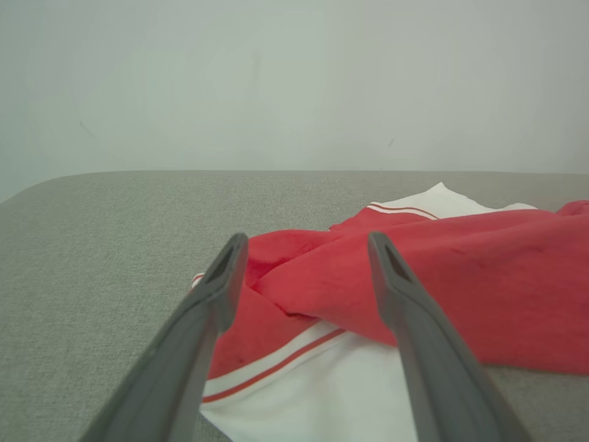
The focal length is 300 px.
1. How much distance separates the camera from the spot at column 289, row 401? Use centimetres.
16.6 centimetres.
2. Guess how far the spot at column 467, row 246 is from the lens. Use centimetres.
19.4 centimetres.
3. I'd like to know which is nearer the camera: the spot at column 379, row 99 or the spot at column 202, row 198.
The spot at column 202, row 198.
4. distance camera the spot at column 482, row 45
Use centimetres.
53.3 centimetres.
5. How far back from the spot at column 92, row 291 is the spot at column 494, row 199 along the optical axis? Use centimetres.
14.2 centimetres.
